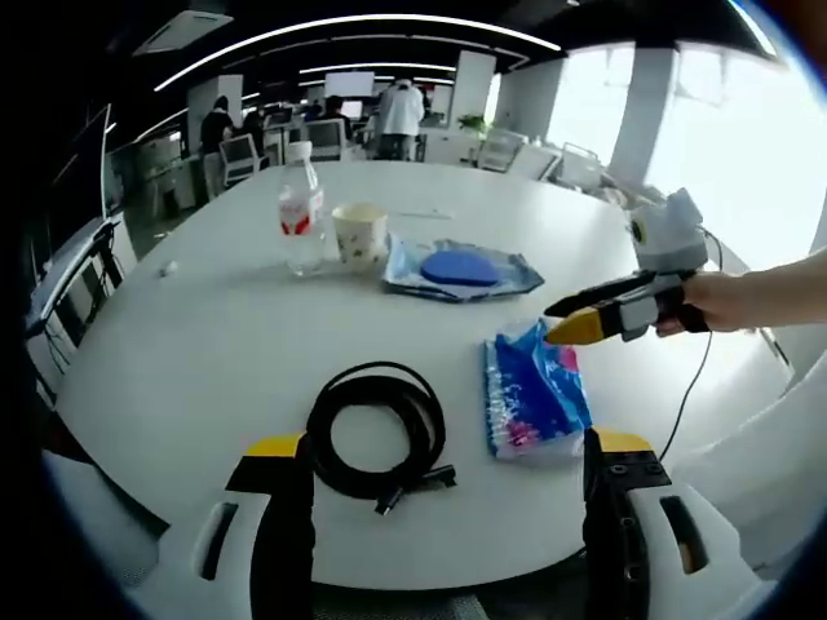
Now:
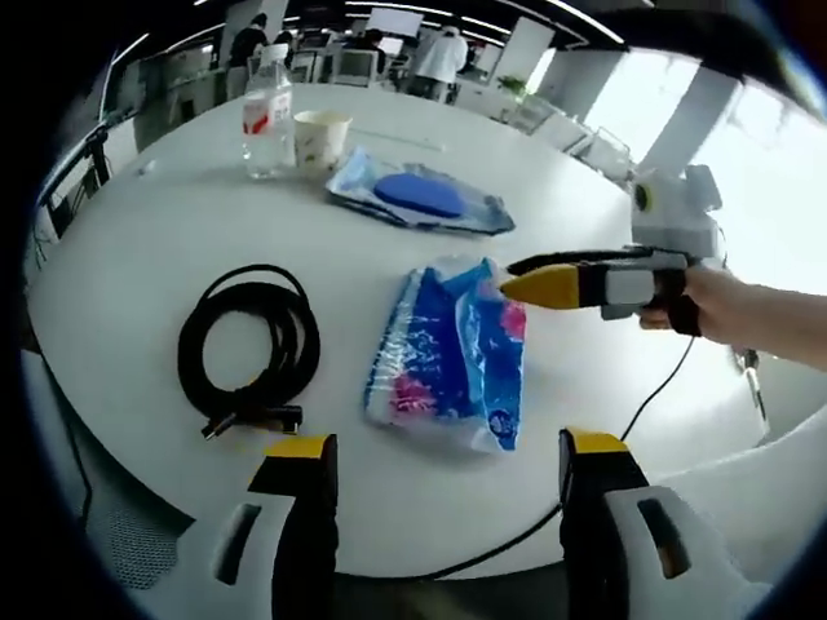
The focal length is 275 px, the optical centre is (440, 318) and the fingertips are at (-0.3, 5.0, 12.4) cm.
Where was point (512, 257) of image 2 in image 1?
[547, 305]
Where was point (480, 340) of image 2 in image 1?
[554, 379]
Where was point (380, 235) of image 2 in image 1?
[444, 314]
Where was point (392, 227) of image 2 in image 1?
[449, 305]
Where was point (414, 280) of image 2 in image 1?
[489, 348]
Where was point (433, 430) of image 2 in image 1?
[545, 451]
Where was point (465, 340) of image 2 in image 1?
[550, 382]
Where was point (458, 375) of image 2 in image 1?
[550, 408]
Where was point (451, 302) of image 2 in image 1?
[526, 358]
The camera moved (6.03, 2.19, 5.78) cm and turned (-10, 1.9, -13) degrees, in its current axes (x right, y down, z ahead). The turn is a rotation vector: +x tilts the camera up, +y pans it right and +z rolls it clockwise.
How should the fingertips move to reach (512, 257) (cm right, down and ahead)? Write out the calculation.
In image 1: (547, 305)
Lens distortion: too large to triangulate
Depth ≈ 29.9 cm
Right of the camera ≈ 8.2 cm
Down from the camera ≈ -6.9 cm
From the fingertips = (right, down, depth) − fingertips = (8.2, -6.9, 29.9) − (-0.3, 5.0, 12.4) = (8.5, -11.9, 17.5) cm
Between the fingers? no
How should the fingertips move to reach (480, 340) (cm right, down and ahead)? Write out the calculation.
In image 1: (554, 379)
Lens distortion: too large to triangulate
Depth ≈ 20.9 cm
Right of the camera = (x − centre x) × depth ÷ focal length = (480 − 440) × 20.9 ÷ 275 = 3.0 cm
Down from the camera = (y − centre y) × depth ÷ focal length = (340 − 318) × 20.9 ÷ 275 = 1.7 cm
From the fingertips = (right, down, depth) − fingertips = (3.0, 1.7, 20.9) − (-0.3, 5.0, 12.4) = (3.3, -3.3, 8.5) cm
Between the fingers? no
